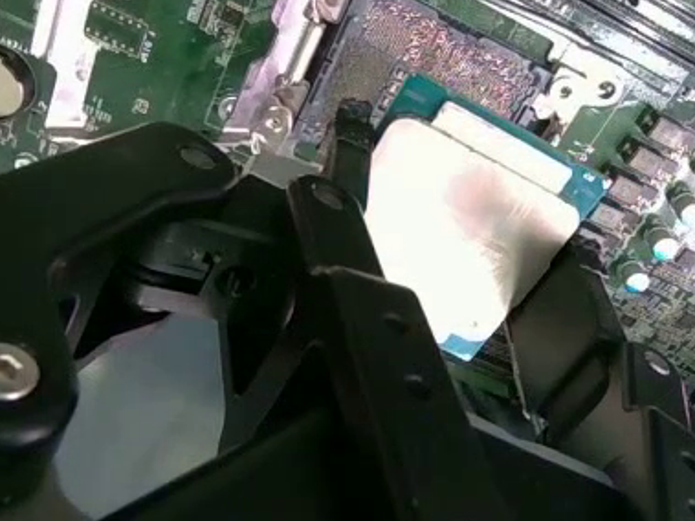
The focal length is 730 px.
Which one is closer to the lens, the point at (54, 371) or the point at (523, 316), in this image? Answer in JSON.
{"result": "point at (54, 371)"}
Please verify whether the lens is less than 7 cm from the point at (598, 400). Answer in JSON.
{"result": false}
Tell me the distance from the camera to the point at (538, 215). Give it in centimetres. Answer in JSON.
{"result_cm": 14.0}
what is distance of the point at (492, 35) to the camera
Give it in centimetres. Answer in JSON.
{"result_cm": 20.0}
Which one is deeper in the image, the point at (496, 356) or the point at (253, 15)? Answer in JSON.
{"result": "point at (496, 356)"}
